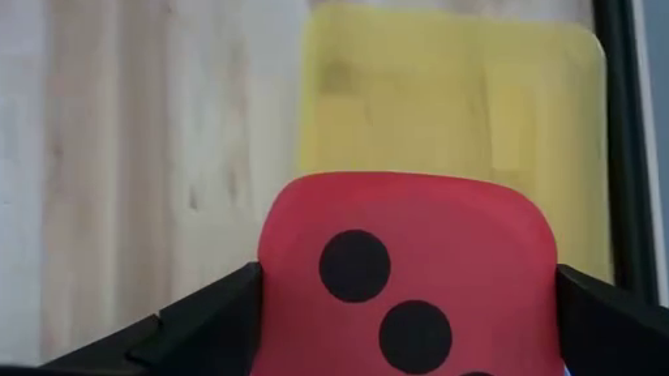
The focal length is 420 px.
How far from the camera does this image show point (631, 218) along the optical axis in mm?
297

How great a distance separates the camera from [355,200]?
10.3 centimetres

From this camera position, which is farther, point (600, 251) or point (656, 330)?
point (600, 251)

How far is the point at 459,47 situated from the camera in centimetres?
30.4

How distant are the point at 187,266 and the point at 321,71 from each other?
0.16 meters

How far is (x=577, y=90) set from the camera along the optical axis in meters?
0.30

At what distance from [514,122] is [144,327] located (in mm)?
306

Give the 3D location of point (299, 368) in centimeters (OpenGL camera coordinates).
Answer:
(-0.8, -4.2, -9.8)

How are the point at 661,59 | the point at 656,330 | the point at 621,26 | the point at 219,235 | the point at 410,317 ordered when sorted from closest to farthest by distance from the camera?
the point at 656,330 → the point at 410,317 → the point at 219,235 → the point at 621,26 → the point at 661,59

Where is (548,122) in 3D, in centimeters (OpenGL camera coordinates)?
(16.5, 5.1, -31.7)

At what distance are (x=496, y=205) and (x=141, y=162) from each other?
0.26 metres

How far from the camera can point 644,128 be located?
30.6 cm

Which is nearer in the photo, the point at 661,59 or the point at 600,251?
the point at 600,251

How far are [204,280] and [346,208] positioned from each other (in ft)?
0.70

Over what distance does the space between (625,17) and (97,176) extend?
400 mm

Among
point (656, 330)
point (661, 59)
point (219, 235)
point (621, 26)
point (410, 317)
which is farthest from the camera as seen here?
point (661, 59)

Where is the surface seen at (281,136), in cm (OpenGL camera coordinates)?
(-3.6, 3.6, -30.3)

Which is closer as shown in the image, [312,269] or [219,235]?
[312,269]

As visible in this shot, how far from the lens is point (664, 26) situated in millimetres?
1276

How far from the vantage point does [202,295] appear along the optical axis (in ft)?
0.28

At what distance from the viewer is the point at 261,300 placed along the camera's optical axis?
0.333ft

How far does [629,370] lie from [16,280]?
33.0 centimetres

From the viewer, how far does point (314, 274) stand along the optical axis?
101 mm
